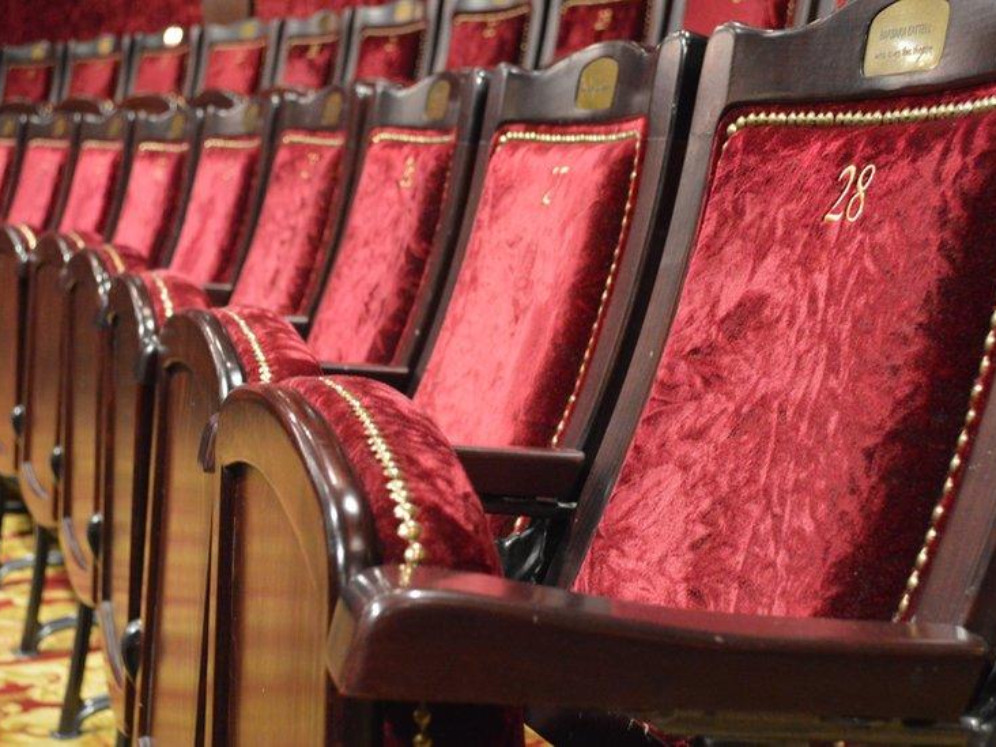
The wooden armrest at (x=633, y=653) sits 1.26 m from the camera.
The object referred to as the wooden armrest at (x=633, y=653) is roughly 0.38 m long.
Side to side, the width of the wooden armrest at (x=633, y=653) is about 0.06 m.
